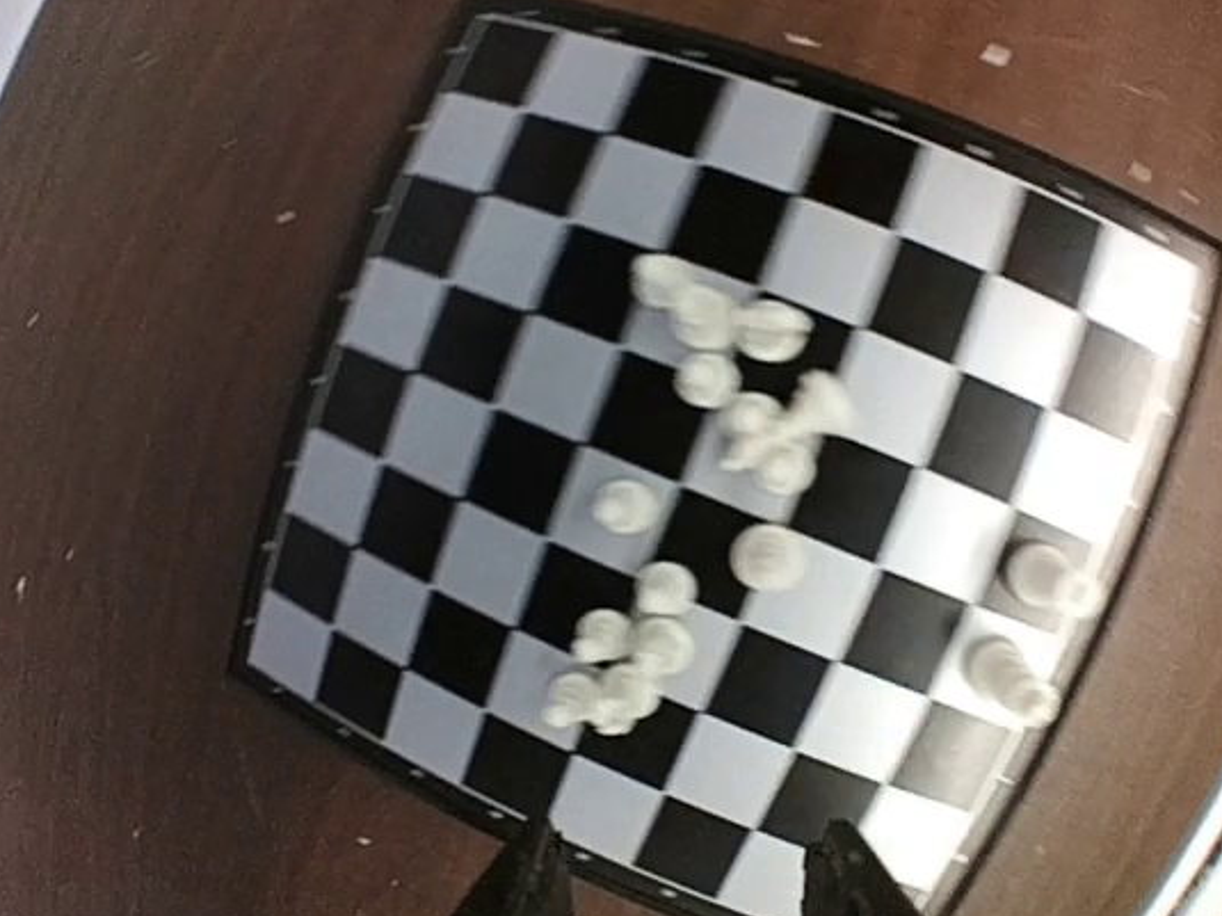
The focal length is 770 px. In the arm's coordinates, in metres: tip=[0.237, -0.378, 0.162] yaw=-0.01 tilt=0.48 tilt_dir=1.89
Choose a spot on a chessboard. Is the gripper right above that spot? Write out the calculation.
Chessboard: pixel (1010, 314)
Going straight down, the gripper lands at: (758, 644)
Gap right in the picture: about 0.076 m
Gap up in the picture: about 0.100 m
Picture right, in the arm's axes = (cos(yaw), sin(yaw)) = (cos(-0.01), sin(-0.01)) = (1.000, -0.010)
Picture up, in the arm's axes = (-sin(yaw), cos(yaw)) = (0.010, 1.000)
Move = gap right * picture right + gap up * picture up = 0.076 * (1.000, -0.010) + 0.100 * (0.010, 1.000) = (0.077, 0.099) m
New position = tip + move = (0.237, -0.378) + (0.077, 0.099) = (0.314, -0.279) m
Length of the move = sqrt(0.077^2 + 0.099^2) = 0.125 m
Lined up (within 0.02 m)? 0.125 >= 0.02, so no
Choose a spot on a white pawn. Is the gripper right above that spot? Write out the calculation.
White pawn: pixel (624, 503)
Going straight down, the gripper lands at: (758, 644)
Gap right in the picture: about -0.040 m
Gap up in the picture: about 0.043 m
Picture right, in the arm's axes = (cos(yaw), sin(yaw)) = (cos(-0.01), sin(-0.01)) = (1.000, -0.010)
Picture up, in the arm's axes = (-sin(yaw), cos(yaw)) = (0.010, 1.000)
Move = gap right * picture right + gap up * picture up = -0.040 * (1.000, -0.010) + 0.043 * (0.010, 1.000) = (-0.040, 0.043) m
New position = tip + move = (0.237, -0.378) + (-0.040, 0.043) = (0.197, -0.335) m
Length of the move = sqrt((-0.040)^2 + 0.043^2) = 0.059 m
Lined up (within 0.02 m)? 0.059 >= 0.02, so no
